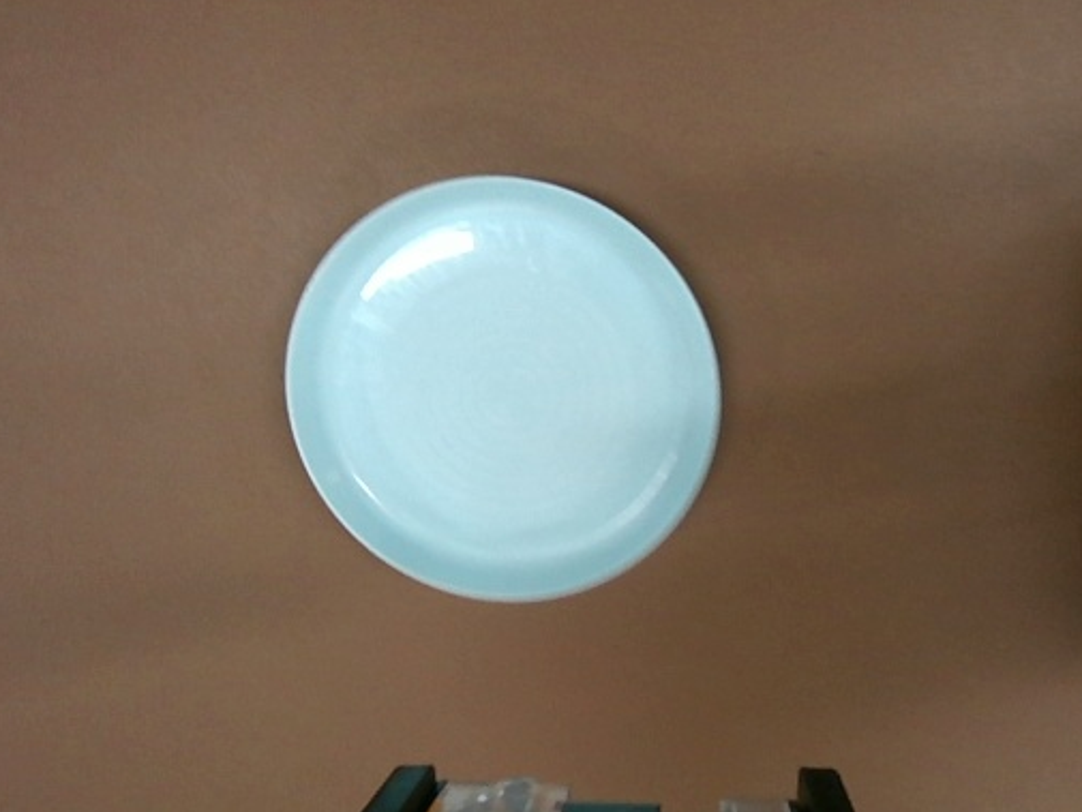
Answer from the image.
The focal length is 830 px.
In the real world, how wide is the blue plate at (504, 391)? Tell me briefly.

Somewhere near 185 millimetres.

